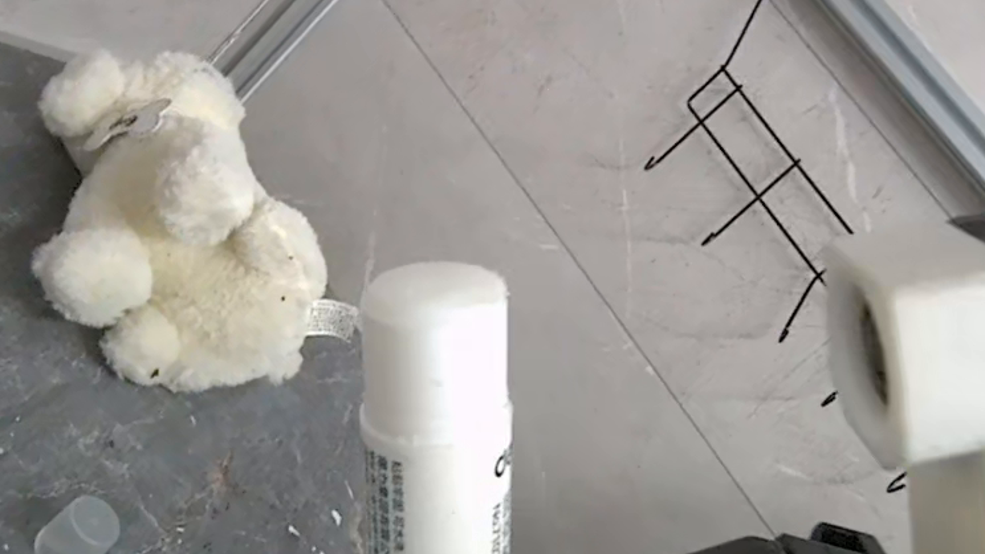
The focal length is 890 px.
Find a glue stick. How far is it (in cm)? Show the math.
Pixel: (439, 419)
Opposite edges: (367, 527), (508, 523)
Apparent size = sqrt((508 - 367)**2 + (527 - 523)**2) = 141 px
True size ~ 2.3 cm
Distance from the camera = focal length * true size / apparent size = 890 * 2.3 / 141 = 14.5 cm
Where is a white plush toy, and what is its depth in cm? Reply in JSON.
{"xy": [183, 259], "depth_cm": 49.9}
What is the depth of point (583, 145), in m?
0.777
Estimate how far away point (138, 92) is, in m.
0.555
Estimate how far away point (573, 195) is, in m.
0.781
